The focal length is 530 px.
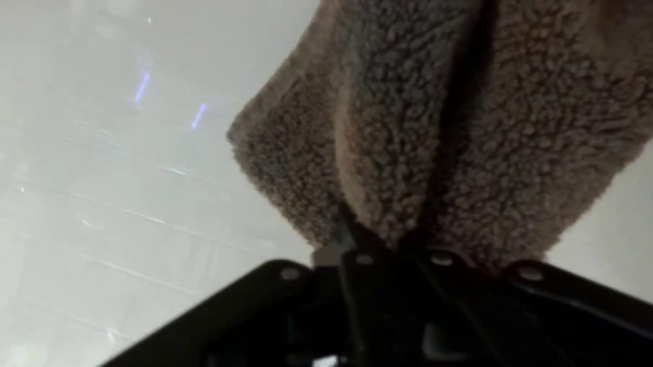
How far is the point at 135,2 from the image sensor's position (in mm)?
1262

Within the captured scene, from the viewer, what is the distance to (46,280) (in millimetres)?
1075

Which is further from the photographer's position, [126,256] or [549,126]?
[126,256]

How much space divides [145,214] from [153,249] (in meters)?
0.078

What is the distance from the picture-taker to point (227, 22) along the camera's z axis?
1.242m

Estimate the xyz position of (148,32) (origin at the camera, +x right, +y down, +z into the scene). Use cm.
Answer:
(-42.6, -36.2, 123.9)

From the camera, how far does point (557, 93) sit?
13.6cm

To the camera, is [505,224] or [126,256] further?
[126,256]

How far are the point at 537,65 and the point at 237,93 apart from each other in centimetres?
109.7

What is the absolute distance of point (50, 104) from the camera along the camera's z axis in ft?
3.901

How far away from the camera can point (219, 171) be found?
1136 millimetres

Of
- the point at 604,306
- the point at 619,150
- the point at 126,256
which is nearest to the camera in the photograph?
the point at 604,306

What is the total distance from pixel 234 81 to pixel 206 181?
0.793ft

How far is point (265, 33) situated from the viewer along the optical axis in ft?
4.033

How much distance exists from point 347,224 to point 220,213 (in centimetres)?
98.4

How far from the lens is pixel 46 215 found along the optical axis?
3.655 feet

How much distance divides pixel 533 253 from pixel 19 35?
140.8 cm

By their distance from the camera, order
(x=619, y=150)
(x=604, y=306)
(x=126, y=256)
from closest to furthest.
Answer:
(x=604, y=306), (x=619, y=150), (x=126, y=256)

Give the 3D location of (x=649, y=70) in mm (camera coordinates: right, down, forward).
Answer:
(76, -27, 134)

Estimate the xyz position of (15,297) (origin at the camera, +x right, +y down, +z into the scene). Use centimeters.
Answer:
(-64.9, 23.9, 106.6)

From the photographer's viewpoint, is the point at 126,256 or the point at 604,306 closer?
the point at 604,306

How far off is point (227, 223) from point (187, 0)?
56.5 cm

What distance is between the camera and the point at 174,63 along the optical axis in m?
1.214
